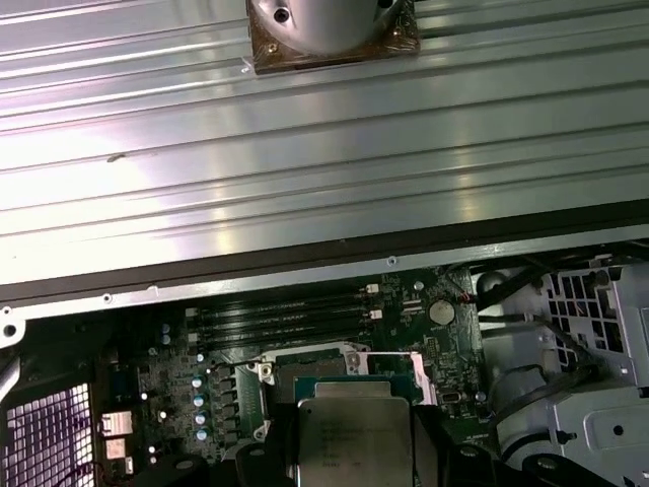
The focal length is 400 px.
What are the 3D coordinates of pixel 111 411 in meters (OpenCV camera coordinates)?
(-0.165, 0.125, 0.306)

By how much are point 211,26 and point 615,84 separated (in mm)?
397

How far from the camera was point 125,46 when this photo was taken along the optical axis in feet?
1.311

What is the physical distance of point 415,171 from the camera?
376 mm

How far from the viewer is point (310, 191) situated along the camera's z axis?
0.378 metres

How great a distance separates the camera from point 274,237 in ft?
1.229

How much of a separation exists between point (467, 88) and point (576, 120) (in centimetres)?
10.6

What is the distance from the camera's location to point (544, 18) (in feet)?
1.272

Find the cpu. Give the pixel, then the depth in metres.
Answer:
(356, 436), 0.142 metres

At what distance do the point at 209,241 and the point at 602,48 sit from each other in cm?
42.0

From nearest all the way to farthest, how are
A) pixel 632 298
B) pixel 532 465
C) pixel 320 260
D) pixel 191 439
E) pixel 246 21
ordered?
pixel 532 465
pixel 320 260
pixel 632 298
pixel 191 439
pixel 246 21

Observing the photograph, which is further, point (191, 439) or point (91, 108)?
point (91, 108)

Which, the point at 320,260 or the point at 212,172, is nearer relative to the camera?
the point at 320,260

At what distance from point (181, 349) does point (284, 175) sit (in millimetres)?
180

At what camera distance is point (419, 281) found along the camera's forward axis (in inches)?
13.22

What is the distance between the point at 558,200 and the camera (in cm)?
36.9

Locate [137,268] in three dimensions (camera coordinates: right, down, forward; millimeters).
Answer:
(-90, 9, 191)

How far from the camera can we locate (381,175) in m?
0.377
